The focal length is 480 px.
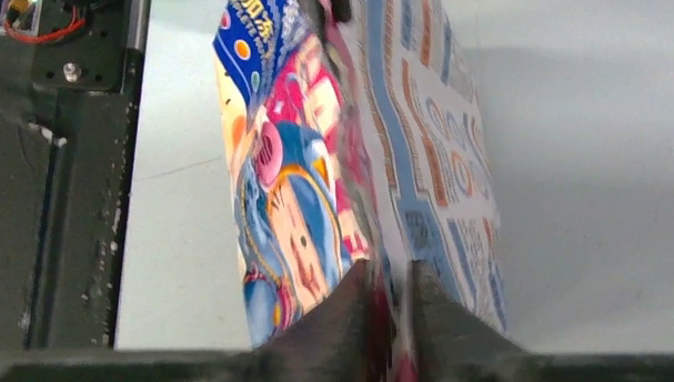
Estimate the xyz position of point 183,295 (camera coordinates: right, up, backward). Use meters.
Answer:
(-0.127, -0.088, -0.412)

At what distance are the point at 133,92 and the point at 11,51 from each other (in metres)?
0.108

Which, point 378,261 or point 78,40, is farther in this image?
point 78,40

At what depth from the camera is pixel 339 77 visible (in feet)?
0.488

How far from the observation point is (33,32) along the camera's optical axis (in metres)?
0.451

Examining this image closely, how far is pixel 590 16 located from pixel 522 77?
99 millimetres

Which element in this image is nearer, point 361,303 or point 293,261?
point 361,303

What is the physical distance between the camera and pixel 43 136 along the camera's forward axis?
436mm

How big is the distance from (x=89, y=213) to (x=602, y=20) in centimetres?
50.6

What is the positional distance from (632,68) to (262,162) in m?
0.398

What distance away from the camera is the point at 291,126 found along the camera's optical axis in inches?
8.02

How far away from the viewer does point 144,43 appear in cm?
46.0

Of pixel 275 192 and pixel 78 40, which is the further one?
pixel 78 40

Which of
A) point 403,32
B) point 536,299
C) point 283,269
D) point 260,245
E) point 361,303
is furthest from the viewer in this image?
point 536,299

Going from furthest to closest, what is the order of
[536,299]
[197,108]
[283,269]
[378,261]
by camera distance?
[197,108] > [536,299] > [283,269] > [378,261]

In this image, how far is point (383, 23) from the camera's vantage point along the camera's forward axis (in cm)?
18.7

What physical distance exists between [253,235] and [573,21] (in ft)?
1.258

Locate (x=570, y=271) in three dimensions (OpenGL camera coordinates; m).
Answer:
(0.210, -0.073, -0.408)

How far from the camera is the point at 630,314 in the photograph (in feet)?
1.310

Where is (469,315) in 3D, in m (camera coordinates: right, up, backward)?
(0.027, -0.025, -0.094)

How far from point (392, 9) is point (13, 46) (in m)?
0.395

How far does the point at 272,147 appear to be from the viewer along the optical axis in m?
0.225

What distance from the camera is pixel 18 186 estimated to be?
0.428 metres
